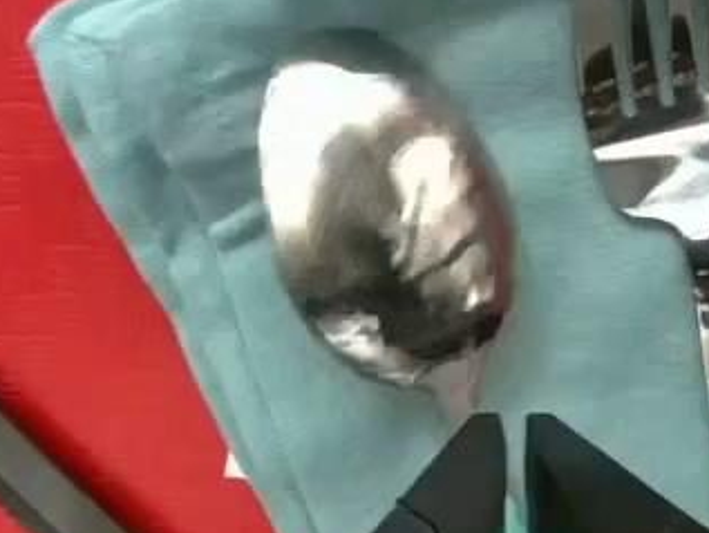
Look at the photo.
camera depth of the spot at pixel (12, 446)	145 mm.
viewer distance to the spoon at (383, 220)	117 mm.
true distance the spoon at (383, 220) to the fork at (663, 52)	52 mm.
